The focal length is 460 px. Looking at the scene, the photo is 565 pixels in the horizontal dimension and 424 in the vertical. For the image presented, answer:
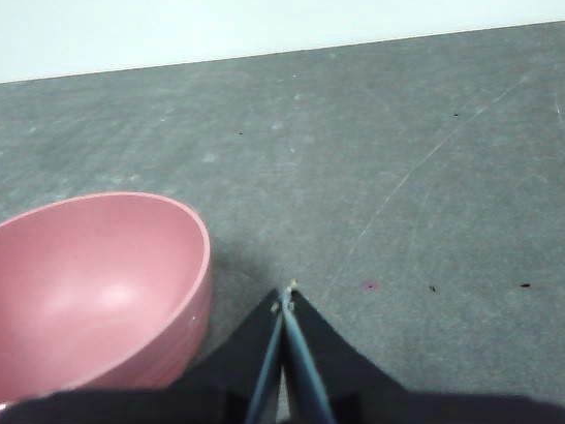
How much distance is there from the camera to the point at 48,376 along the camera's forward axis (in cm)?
26.3

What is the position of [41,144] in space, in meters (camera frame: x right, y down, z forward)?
(-0.287, -0.081, 0.559)

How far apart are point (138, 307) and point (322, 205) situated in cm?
16.1

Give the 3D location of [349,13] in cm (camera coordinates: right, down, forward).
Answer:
(10.2, -30.0, 70.7)

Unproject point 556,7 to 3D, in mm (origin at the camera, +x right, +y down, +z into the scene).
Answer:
(397, -296, 675)

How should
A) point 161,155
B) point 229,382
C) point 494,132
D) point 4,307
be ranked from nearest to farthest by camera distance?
point 229,382, point 4,307, point 494,132, point 161,155

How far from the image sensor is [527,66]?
548 mm

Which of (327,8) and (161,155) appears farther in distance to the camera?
(327,8)

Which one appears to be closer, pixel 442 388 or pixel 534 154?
pixel 442 388

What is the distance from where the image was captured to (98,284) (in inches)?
11.46

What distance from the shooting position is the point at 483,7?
0.69 metres

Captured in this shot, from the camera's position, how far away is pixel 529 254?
296 millimetres

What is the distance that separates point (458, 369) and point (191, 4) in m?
0.67

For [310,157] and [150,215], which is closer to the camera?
[150,215]

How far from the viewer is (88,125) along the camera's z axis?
23.26 inches

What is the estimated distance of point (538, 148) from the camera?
397 millimetres

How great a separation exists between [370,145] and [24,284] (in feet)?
1.02

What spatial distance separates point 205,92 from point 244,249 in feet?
1.17

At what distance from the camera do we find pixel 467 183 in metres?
0.37

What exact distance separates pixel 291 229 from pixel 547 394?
0.19 meters

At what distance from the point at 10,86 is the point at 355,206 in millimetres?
696

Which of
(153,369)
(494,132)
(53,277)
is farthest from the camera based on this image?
(494,132)

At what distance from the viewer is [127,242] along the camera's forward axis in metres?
0.29
